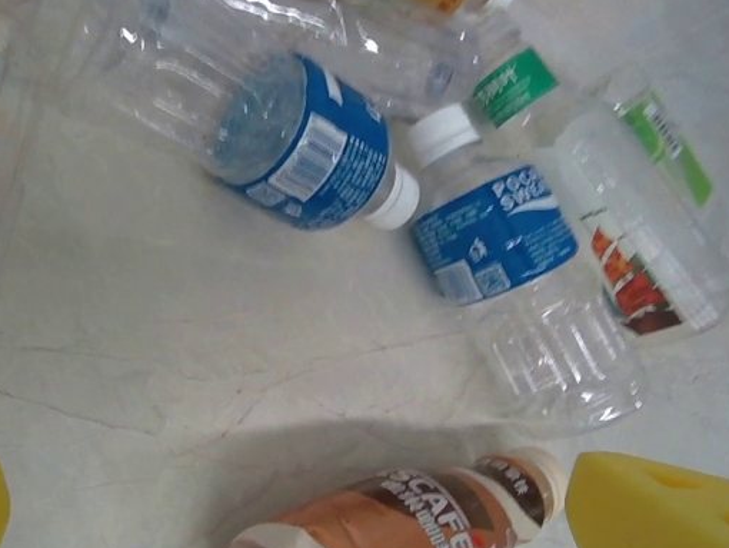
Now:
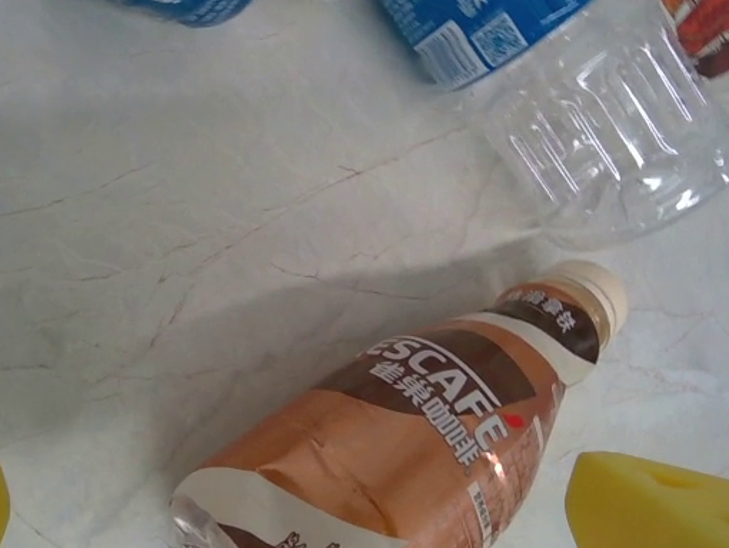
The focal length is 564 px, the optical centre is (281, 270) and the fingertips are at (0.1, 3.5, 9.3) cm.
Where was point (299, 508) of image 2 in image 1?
out of view
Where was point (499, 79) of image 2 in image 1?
[489, 304]
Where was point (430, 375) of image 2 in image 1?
[423, 494]
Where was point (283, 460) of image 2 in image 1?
[321, 525]
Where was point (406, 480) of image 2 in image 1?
out of view
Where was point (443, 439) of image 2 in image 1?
[428, 539]
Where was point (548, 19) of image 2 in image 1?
[525, 274]
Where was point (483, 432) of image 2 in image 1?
[456, 542]
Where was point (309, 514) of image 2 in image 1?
out of view
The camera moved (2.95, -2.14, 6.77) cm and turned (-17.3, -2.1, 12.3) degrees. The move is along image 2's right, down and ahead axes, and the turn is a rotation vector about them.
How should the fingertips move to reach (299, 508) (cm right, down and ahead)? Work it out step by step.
Match in image 1: out of view, so can't triangulate
Depth by eye ≈ 11.6 cm
Right of the camera = (x - centre x) × depth / focal length = (299 - 281) × 11.6 / 564 = 0.4 cm
Down from the camera = (y - centre y) × depth / focal length = (508 - 270) × 11.6 / 564 = 4.9 cm
From the fingertips = (right, down, depth) - fingertips = (0.4, 4.9, 11.6) - (0.1, 3.5, 9.3) = (0.3, 1.4, 2.3) cm
If I closed now, would that point be between the fingertips? no
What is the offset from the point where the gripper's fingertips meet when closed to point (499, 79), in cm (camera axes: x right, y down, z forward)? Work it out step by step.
Match in image 1: (489, 304)
Lens distortion: small
Without the rotation = (489, 304) rotated by (17.3, 2.1, -12.3) degrees = (506, 81)
Disparity in x = 506 - 499 = 7 px, too small to triangulate
Depth by eye ≈ 21.0 cm
Right of the camera = (x - centre x) × depth / focal length = (499 - 281) × 21.0 / 564 = 8.1 cm
Down from the camera = (y - centre y) × depth / focal length = (79 - 270) × 21.0 / 564 = -7.1 cm
From the fingertips = (right, down, depth) - fingertips = (8.1, -7.1, 21.0) - (0.1, 3.5, 9.3) = (8.0, -10.6, 11.7) cm
If I closed now, would that point be between the fingertips? no
